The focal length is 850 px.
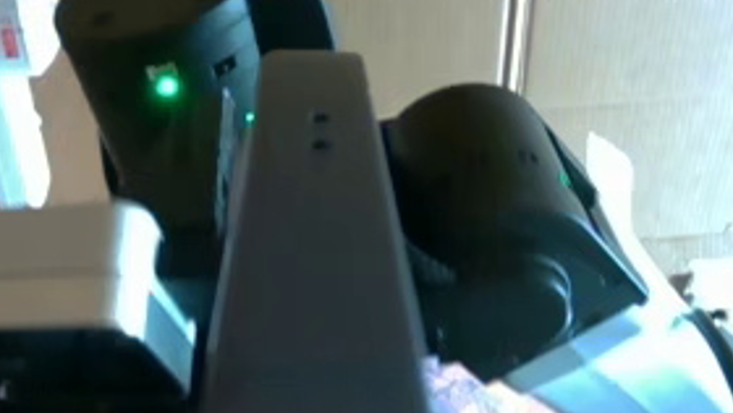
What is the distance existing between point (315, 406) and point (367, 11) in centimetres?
83.9

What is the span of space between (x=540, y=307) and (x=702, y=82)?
802 millimetres

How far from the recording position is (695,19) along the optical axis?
36.62 inches

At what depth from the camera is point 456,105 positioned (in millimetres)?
265

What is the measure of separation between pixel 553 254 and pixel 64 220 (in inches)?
5.52

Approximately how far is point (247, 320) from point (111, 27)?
0.147 meters

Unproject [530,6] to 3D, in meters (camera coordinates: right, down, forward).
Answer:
(0.156, -0.195, 0.900)

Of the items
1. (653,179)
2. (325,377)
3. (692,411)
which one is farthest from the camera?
(653,179)

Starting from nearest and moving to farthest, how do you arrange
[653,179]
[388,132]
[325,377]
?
[325,377], [388,132], [653,179]

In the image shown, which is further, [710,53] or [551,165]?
[710,53]

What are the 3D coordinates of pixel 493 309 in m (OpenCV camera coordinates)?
(0.033, 0.028, 0.233)

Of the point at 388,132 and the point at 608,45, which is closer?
the point at 388,132

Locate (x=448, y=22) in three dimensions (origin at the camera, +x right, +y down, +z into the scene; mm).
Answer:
(78, -181, 894)

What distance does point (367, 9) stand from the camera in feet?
2.879

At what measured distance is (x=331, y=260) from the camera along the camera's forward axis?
0.272 feet

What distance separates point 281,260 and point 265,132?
0.092 ft

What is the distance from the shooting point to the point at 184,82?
203mm

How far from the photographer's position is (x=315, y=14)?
0.212 meters

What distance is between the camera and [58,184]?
706mm

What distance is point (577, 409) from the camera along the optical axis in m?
0.296

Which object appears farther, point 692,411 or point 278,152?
point 692,411

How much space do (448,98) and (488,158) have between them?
3.7 centimetres

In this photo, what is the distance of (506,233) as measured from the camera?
0.226m
